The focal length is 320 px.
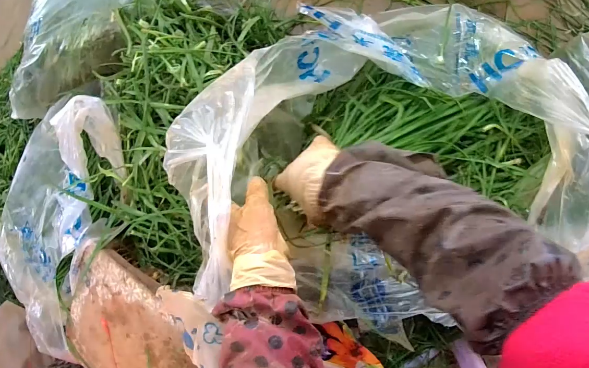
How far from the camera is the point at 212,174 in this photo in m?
0.276

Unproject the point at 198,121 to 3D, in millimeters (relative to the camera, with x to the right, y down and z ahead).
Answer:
(-89, -58, 281)

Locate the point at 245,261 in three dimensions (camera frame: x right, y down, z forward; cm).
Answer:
(-4.4, 6.7, 27.4)

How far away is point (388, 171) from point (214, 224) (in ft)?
0.550

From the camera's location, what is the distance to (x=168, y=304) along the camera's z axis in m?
0.376

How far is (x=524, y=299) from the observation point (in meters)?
0.161

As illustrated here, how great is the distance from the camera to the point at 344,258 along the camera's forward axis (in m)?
0.415

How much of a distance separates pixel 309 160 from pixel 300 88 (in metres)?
0.111

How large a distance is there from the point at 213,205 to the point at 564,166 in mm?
475

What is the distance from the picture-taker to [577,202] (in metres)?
0.322

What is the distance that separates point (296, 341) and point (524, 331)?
0.173 meters

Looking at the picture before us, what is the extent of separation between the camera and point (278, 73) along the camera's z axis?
438 mm

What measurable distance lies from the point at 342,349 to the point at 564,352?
31.2 cm

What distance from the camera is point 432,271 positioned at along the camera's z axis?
9.22 inches

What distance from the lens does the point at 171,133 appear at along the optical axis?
30.0 cm

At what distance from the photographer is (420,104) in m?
0.438

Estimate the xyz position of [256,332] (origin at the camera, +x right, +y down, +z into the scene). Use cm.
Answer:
(-3.3, 11.3, 22.9)
